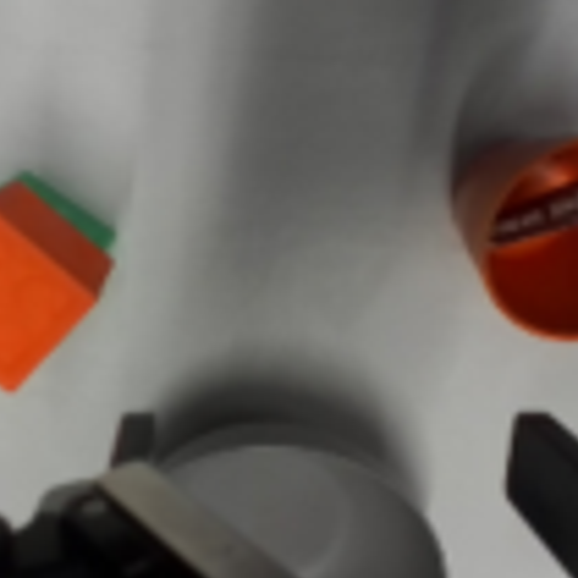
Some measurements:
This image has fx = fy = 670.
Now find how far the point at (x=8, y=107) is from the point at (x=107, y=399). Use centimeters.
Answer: 16.3
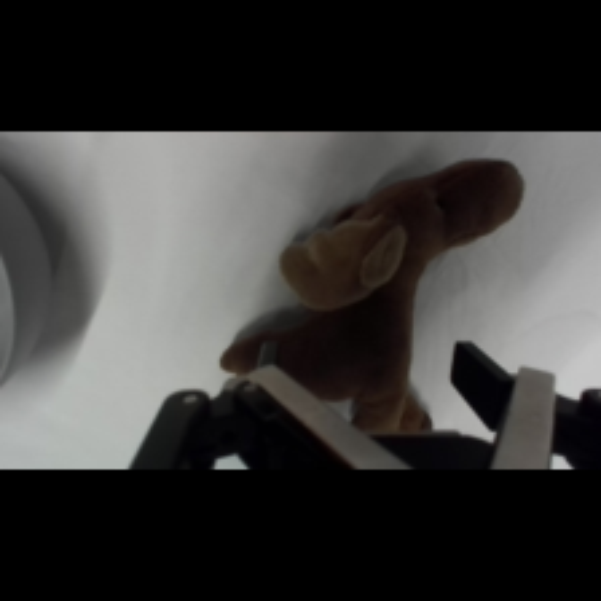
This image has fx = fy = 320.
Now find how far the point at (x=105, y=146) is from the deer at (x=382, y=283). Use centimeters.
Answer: 17.0
